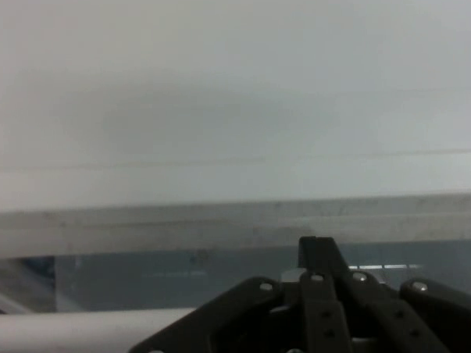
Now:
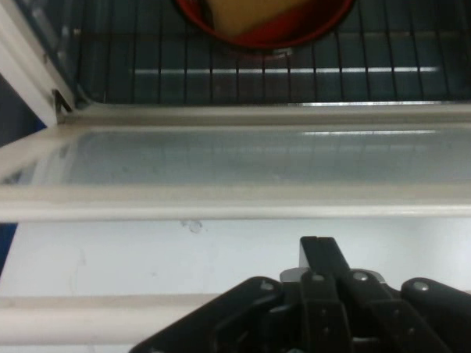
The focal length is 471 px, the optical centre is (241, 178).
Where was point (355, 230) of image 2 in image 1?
out of view
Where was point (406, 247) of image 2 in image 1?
out of view
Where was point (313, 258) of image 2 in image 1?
on the gripper
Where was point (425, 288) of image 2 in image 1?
on the gripper
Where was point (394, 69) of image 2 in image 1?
[394, 268]
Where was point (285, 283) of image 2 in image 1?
on the gripper
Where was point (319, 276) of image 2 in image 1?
on the gripper
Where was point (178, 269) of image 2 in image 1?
out of view
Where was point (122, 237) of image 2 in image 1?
out of view
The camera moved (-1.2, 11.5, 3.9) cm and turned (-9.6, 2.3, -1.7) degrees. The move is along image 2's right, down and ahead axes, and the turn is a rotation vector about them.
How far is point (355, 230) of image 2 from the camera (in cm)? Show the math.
Same point in image 1: out of view, so can't triangulate
Depth by eye ≈ 41.3 cm
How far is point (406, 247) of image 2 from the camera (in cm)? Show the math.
Same point in image 1: out of view, so can't triangulate
Depth by eye ≈ 40.9 cm
